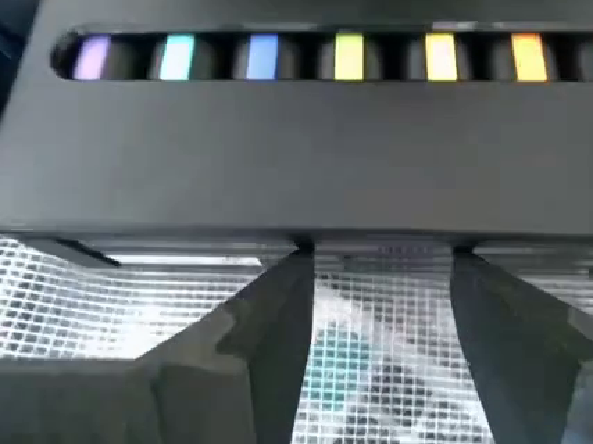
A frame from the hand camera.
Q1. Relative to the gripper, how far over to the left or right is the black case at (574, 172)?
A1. right by 0.035 m

